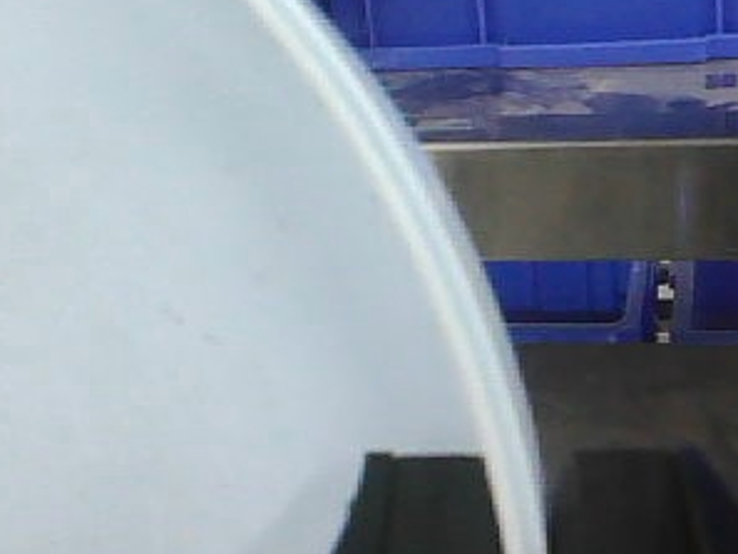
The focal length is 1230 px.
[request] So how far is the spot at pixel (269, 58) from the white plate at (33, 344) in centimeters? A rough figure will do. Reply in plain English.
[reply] The white plate at (33, 344) lies at a distance from the spot at pixel (269, 58) of about 5 centimetres.
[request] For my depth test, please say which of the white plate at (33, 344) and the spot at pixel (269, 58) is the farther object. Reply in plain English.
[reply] Checking the white plate at (33, 344) against the spot at pixel (269, 58), the farther from the camera turns out to be the white plate at (33, 344).
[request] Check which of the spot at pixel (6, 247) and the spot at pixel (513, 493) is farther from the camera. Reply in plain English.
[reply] As for the spot at pixel (6, 247) and the spot at pixel (513, 493), the farther away is the spot at pixel (6, 247).
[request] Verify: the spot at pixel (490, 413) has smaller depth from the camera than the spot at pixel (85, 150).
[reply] yes
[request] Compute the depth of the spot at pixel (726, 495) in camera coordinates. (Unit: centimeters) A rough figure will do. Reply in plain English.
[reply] The depth at the spot at pixel (726, 495) is 10 centimetres.
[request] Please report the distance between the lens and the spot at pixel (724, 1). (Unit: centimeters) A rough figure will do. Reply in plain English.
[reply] Looking through the camera, the spot at pixel (724, 1) is about 66 centimetres away.
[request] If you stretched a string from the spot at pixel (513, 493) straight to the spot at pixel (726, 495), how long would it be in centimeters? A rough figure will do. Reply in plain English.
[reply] Measured point to point, the spot at pixel (513, 493) and the spot at pixel (726, 495) are 2 centimetres apart.
